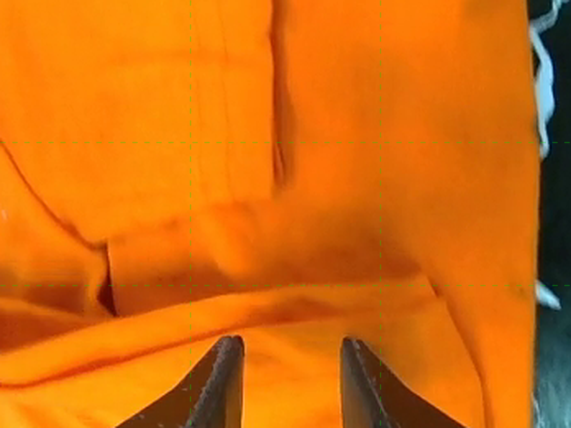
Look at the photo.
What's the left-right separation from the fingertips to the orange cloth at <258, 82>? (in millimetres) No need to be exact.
7 mm left
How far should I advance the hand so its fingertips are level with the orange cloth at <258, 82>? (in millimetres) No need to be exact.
51 mm
